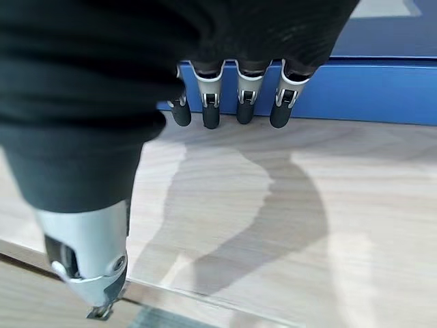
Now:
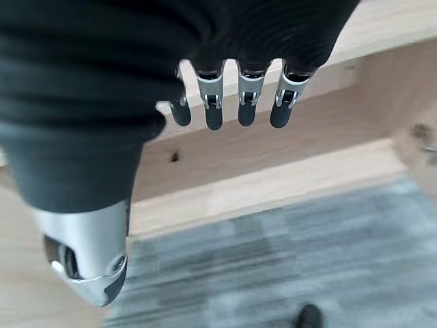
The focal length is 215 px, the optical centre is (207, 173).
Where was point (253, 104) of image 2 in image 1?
on the gripper
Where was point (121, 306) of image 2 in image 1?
out of view
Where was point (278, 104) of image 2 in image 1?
on the gripper
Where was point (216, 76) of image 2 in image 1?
on the gripper
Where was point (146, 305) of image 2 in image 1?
out of view
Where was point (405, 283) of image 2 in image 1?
out of view
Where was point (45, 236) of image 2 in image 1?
on the gripper
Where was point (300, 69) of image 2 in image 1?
on the gripper
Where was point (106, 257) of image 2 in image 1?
on the gripper
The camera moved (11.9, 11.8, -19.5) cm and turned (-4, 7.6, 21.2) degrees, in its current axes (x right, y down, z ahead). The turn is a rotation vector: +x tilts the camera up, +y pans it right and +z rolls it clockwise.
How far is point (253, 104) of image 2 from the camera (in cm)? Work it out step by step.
Match in image 1: it moves with the camera, so can't triangulate
Depth ≈ 15.4 cm
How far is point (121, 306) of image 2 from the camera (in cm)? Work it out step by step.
Match in image 1: out of view, so can't triangulate
Depth ≈ 62.1 cm
